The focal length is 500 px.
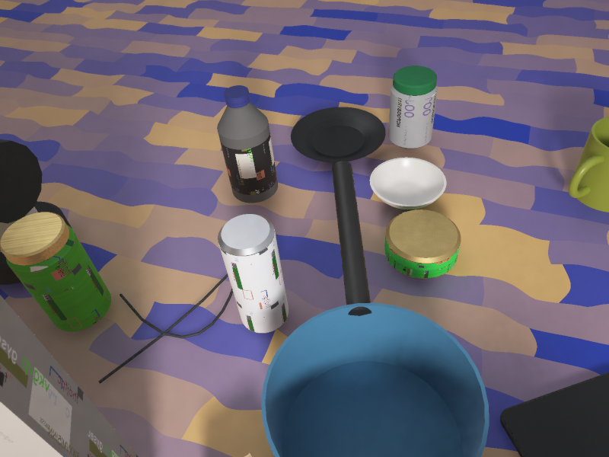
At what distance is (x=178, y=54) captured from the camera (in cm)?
101.9

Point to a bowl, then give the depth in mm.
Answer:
(407, 183), 681 mm

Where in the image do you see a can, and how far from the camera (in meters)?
(254, 271), 0.459 meters

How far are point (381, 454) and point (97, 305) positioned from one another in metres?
0.336

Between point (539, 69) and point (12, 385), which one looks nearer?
point (12, 385)

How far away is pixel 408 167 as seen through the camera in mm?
686

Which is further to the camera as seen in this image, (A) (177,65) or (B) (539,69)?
(A) (177,65)

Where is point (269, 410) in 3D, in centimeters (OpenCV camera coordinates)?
(-2.8, 14.6, 39.9)

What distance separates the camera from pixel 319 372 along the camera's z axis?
1.606 ft

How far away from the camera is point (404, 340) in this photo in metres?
0.459

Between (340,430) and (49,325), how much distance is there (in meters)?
0.350

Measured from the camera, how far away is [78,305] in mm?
528

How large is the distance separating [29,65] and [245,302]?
856mm

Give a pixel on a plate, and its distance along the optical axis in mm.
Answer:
(338,134), 773 mm

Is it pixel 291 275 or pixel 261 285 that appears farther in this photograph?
pixel 291 275

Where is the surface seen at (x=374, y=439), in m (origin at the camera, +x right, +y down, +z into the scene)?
(0.062, 0.189, 0.445)

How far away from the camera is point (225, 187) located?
712 mm

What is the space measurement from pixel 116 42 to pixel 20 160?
0.622 meters

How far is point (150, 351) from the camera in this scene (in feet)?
1.747

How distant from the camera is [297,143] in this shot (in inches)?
29.36
